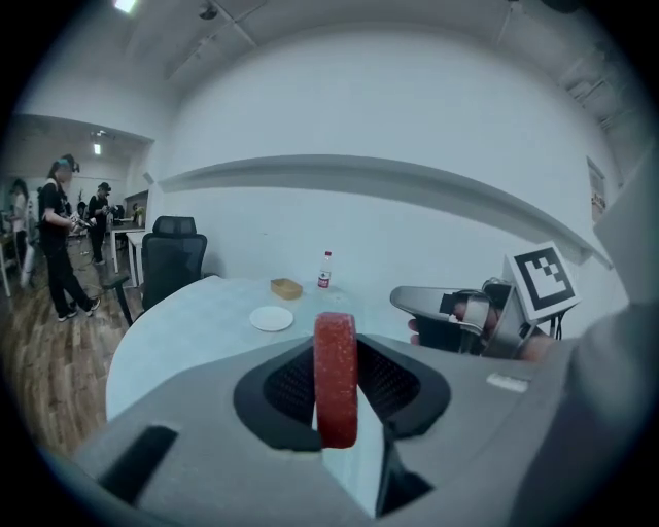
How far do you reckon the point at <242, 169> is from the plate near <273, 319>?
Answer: 126.2 centimeters.
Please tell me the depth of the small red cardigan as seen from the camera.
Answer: Not in view.
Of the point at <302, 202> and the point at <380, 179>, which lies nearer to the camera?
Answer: The point at <380, 179>.
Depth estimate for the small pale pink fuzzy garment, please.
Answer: Not in the image.
